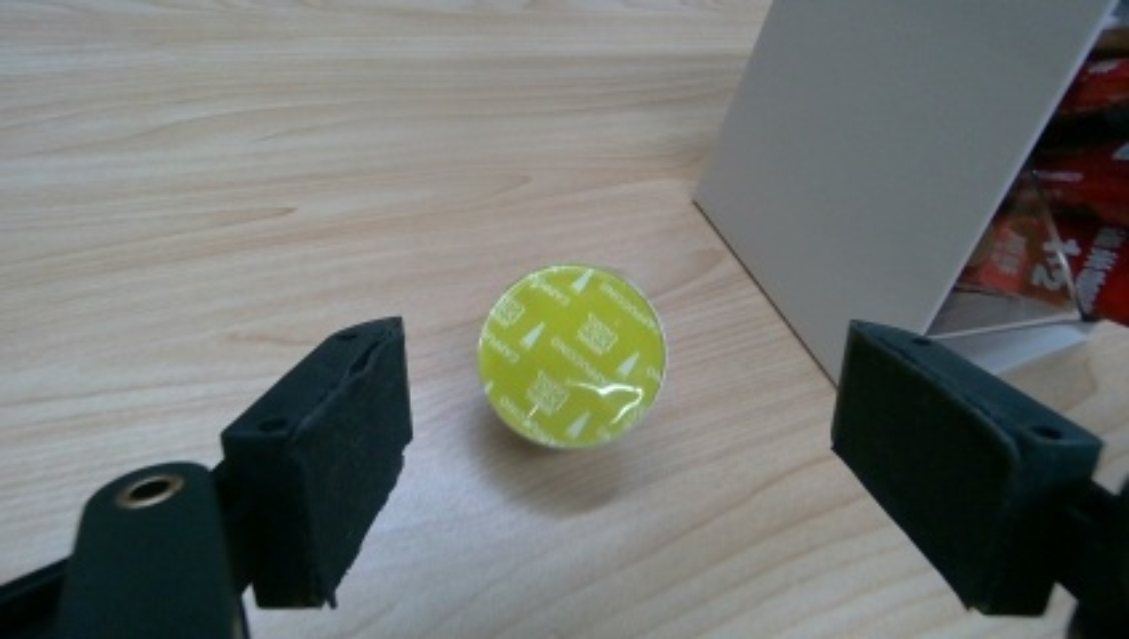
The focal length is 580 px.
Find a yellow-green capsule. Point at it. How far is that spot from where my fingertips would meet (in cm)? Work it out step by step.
Where the fingertips would meet: at (614, 358), depth ≈ 11.4 cm
Yellow-green capsule: at (573, 358), depth ≈ 15.9 cm
Forward = object depth − fingertip depth = 15.9 − 11.4 = 4.5 cm
Right of the fingertips ≈ -0.7 cm
Down from the fingertips ≈ 0.3 cm
Distance = √(forward² + right² + down²) = √(4.5² + (-0.7)² + 0.3²) = 4.6 cm
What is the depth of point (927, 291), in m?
0.172
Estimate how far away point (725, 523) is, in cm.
17.5
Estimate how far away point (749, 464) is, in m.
0.189
